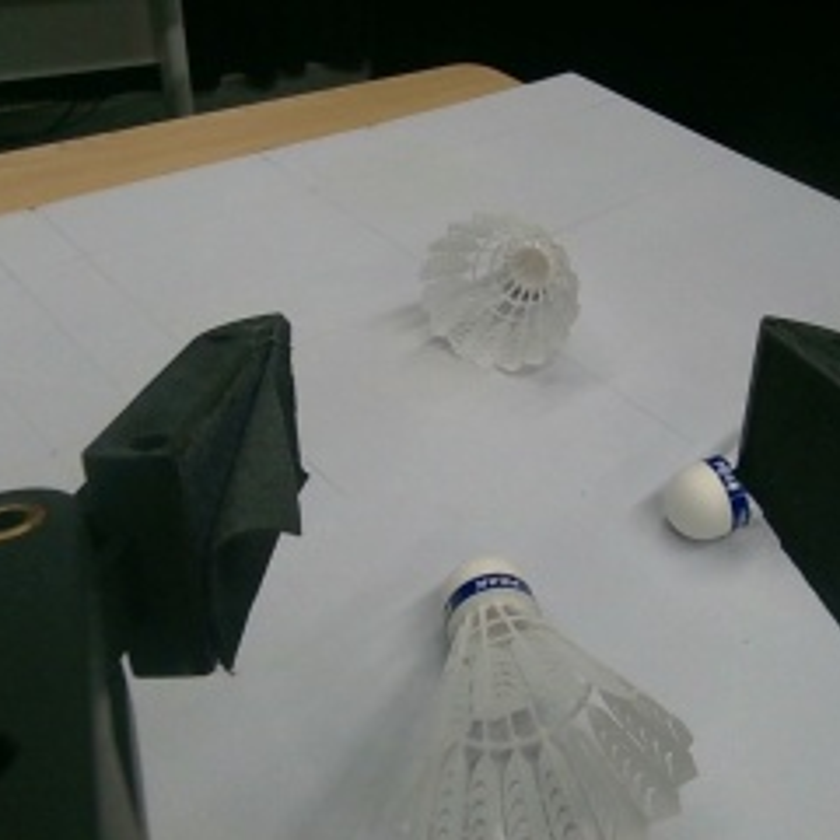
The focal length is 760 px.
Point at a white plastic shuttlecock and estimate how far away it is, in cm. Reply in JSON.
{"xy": [502, 306], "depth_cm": 31.1}
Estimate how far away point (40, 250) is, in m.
0.323
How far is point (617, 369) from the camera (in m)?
0.325
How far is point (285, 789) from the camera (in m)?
0.179
